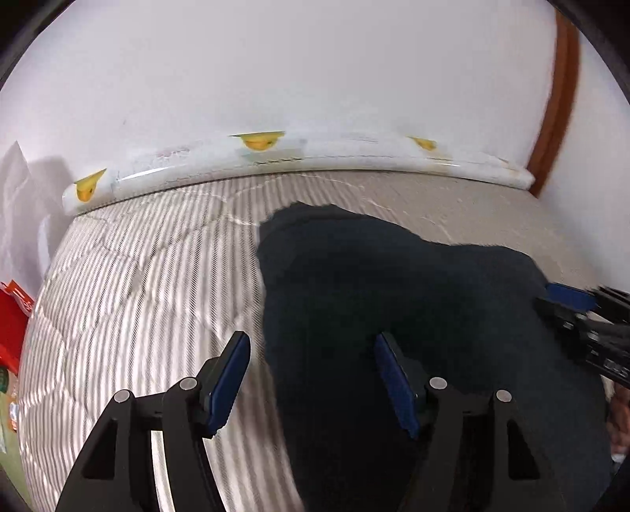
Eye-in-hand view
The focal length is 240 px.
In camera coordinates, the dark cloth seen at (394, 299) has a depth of 0.138 m.
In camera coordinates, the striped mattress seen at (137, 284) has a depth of 0.164 m.
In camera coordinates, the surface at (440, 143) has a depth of 0.318 m.
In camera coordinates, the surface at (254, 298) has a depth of 0.165 m.
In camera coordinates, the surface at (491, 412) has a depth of 0.054 m.
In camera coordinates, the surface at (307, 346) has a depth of 0.120 m.
